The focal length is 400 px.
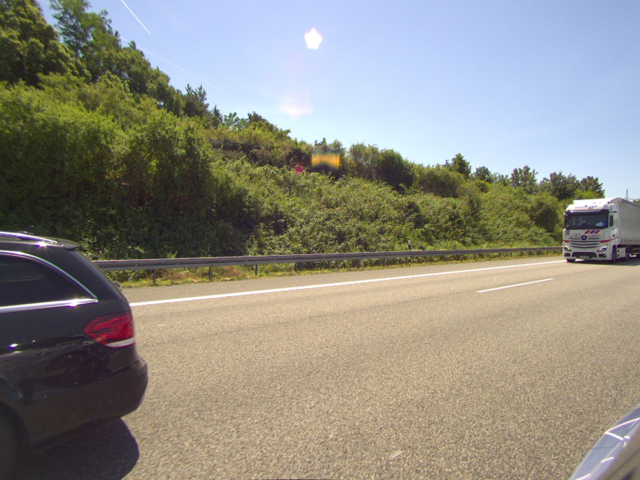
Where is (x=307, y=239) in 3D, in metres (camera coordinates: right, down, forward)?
(-0.67, -0.02, 20.20)

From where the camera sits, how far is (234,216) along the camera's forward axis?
64.6 feet

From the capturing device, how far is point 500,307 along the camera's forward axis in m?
8.53

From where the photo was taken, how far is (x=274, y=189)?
897 inches

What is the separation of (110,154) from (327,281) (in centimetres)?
1101

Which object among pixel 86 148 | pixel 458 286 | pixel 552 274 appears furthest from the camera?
pixel 552 274

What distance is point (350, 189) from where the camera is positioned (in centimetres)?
2915

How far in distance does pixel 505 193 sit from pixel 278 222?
39328 millimetres

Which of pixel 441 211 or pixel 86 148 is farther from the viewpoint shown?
pixel 441 211

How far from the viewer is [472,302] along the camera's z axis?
9057 mm

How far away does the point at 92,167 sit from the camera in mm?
15966

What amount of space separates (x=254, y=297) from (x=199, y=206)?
33.6ft

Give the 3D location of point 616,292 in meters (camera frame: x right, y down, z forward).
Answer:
(7.92, 1.35, 11.10)

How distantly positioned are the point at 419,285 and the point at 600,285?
17.8 feet

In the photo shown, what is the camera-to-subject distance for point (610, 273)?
16666mm

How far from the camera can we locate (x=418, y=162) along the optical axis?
147 feet

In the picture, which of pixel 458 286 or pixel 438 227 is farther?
pixel 438 227

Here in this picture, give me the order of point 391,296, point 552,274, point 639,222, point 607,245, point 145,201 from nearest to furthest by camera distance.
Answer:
point 391,296 < point 552,274 < point 145,201 < point 607,245 < point 639,222

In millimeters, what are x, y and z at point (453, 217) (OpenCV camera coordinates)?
(11116, -1861, 33704)

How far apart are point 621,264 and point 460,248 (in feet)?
30.1

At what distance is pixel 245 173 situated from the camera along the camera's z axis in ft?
77.2

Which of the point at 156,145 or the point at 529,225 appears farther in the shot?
the point at 529,225

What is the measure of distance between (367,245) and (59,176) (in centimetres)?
1561
